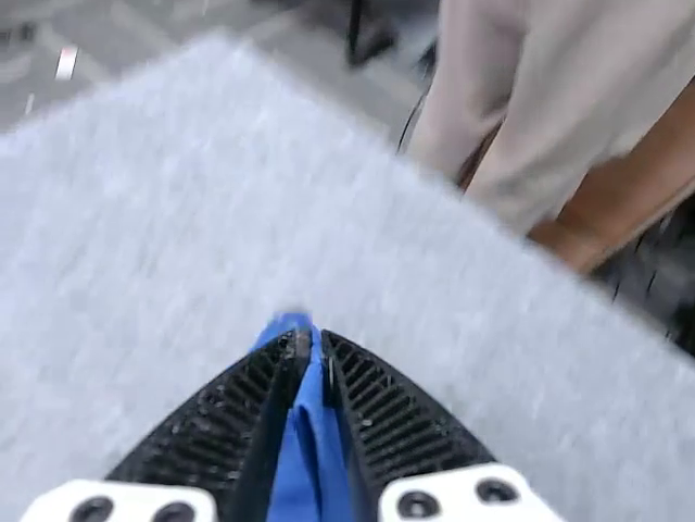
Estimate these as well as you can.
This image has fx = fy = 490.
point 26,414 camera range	29.6 centimetres.
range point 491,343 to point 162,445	29.4 centimetres.
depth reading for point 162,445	8.9 centimetres.
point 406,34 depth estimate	160.8 centimetres.
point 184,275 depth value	34.9 centimetres.
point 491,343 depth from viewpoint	34.6 centimetres.
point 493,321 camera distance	35.4 centimetres.
